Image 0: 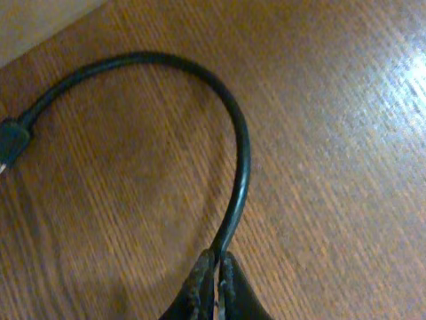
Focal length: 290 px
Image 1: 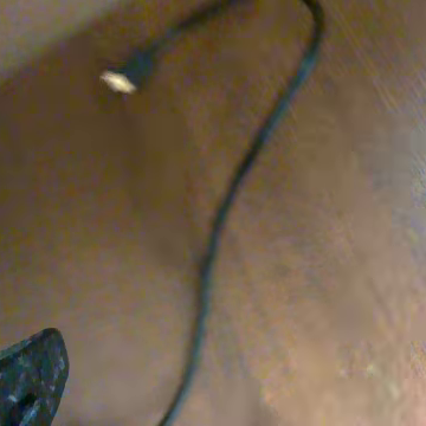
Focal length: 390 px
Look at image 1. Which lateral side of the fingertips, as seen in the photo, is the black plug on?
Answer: Left
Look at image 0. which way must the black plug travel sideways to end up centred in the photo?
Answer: Right
